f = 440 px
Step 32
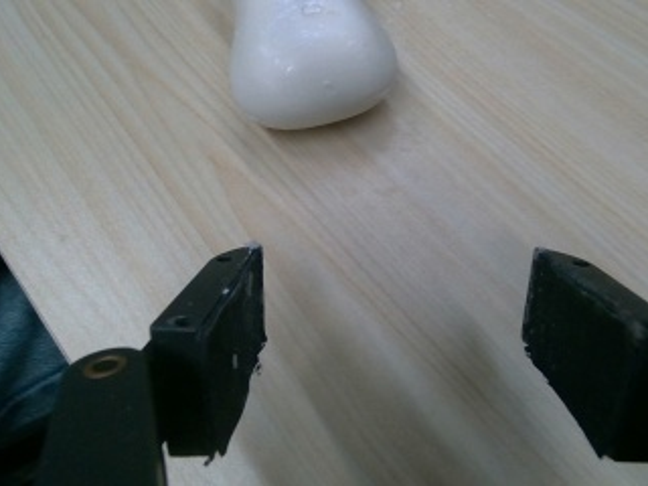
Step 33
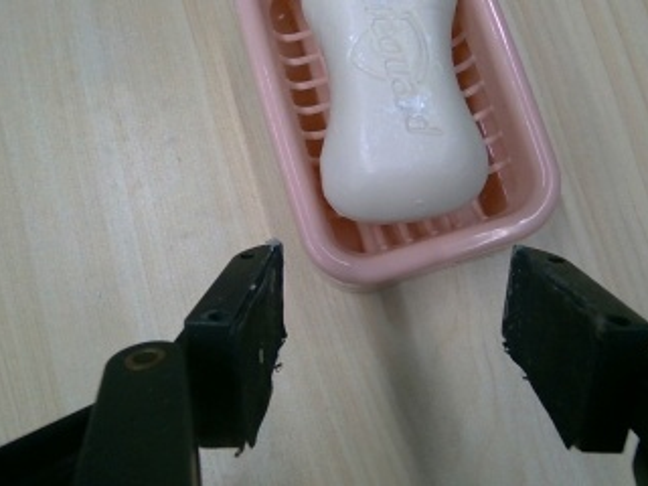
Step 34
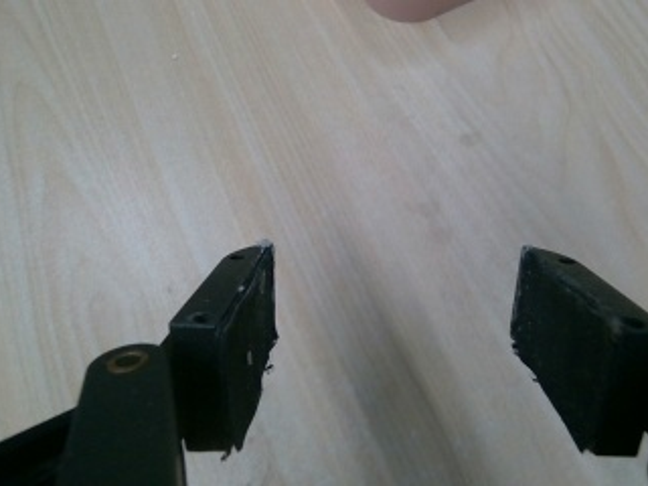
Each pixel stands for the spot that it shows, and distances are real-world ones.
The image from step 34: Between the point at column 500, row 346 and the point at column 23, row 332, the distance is 6.4 inches.
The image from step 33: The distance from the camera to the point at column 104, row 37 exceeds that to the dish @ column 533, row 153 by 2.0 inches.
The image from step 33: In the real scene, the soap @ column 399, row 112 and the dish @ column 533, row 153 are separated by 1.9 inches, point to point.
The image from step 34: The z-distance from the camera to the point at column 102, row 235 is 6.4 inches.
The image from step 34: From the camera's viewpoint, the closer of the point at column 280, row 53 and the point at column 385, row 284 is the point at column 385, row 284.
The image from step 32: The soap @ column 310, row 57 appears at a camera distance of 4.9 inches.
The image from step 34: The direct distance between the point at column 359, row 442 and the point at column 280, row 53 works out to 5.7 inches.
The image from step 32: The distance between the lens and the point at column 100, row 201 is 5.8 inches.
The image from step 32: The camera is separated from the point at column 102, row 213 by 5.7 inches.
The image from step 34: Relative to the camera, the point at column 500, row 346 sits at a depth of 5.7 inches.
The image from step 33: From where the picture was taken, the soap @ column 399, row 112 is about 4.8 inches away.
